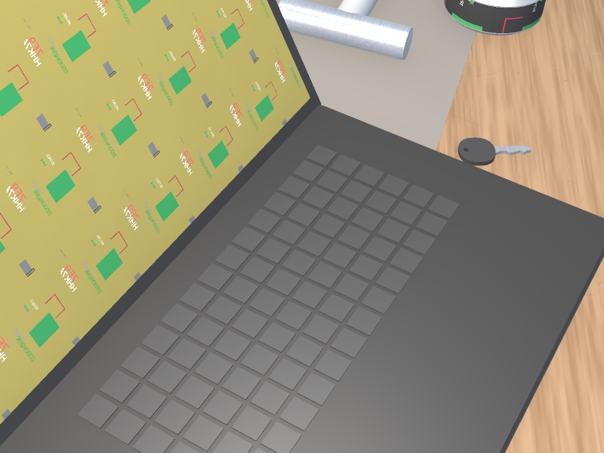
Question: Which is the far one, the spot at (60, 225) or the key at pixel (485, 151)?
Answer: key at pixel (485, 151)

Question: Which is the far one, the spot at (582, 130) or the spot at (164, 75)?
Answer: spot at (582, 130)

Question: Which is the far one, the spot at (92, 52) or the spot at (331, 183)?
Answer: spot at (331, 183)

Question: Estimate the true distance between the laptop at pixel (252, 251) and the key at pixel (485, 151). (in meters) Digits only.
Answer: 0.20

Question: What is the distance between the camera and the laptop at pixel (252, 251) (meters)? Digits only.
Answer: 0.60

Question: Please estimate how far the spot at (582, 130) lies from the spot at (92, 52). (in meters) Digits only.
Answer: 0.38

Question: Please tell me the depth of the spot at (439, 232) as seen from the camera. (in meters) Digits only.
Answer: 0.62

